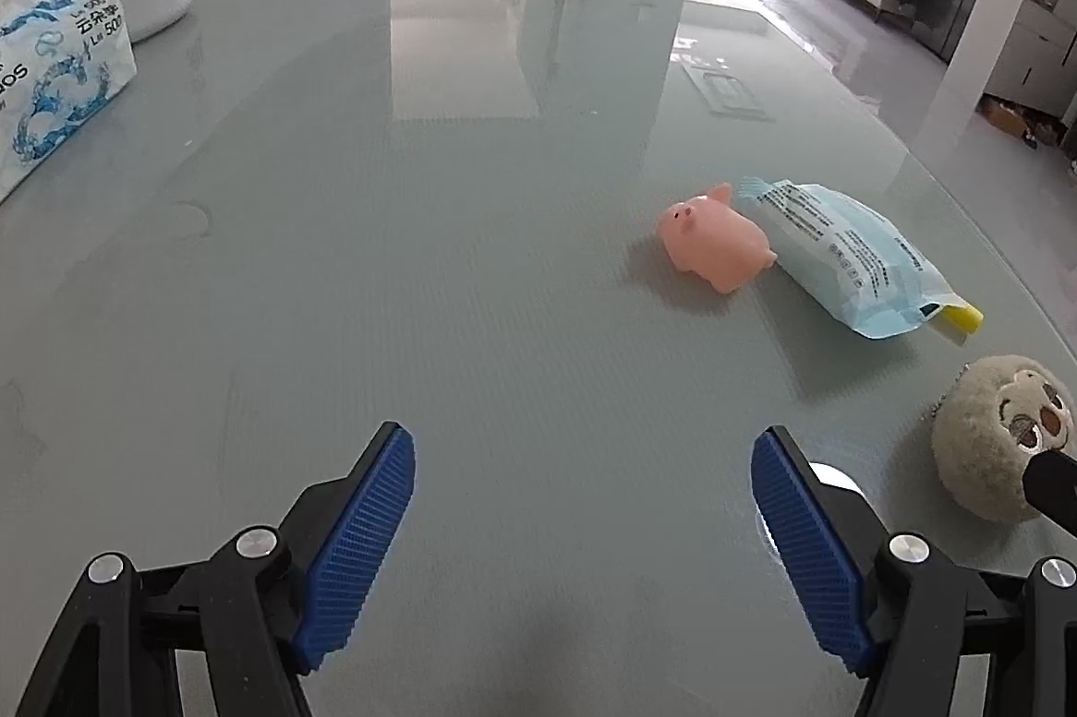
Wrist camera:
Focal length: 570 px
Question: Width across the pig, please. (Unit: mm) Digits only.
Answer: 37

Question: Depth to the pig, please. (Unit: mm) Digits only.
Answer: 223

